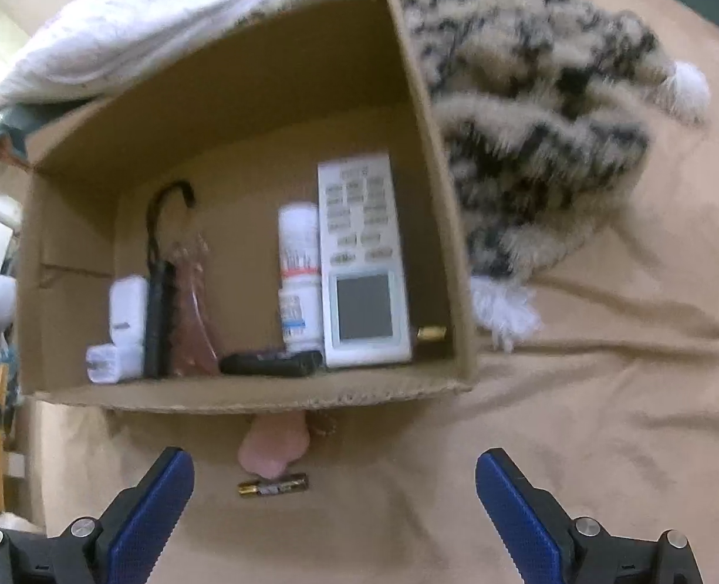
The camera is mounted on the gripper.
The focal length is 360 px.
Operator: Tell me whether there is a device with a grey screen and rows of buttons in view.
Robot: Yes, there is.
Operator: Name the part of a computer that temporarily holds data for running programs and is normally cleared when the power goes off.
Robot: RAM (random-access memory).
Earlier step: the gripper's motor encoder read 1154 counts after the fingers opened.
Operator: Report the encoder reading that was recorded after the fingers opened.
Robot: The encoder read 1154 counts.
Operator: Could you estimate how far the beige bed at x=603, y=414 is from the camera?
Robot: 6.1 in.
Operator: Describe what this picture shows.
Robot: Two gripper fingers reach toward an open cardboard box holding a white remote control, a white bottle and other small items, set on beige fabric beside a fuzzy black-and-cream textile, with a battery and a pink object lying just in front of the box.
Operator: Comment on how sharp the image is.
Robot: The image is somewhat soft and blurry, so fine print is hard to read.
